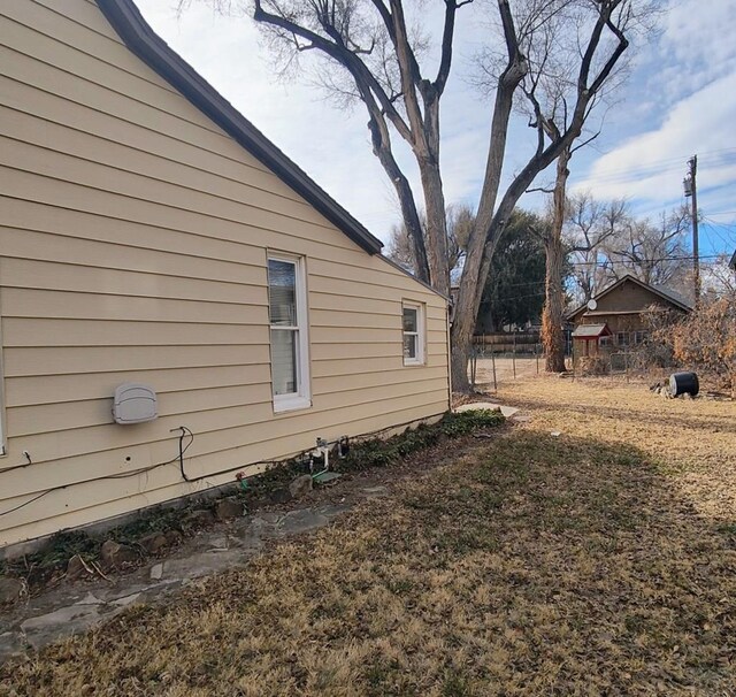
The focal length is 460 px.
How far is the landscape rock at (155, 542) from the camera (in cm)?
335.4
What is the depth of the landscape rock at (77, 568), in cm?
296.5
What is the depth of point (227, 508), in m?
4.047
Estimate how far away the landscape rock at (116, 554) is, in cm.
313.4
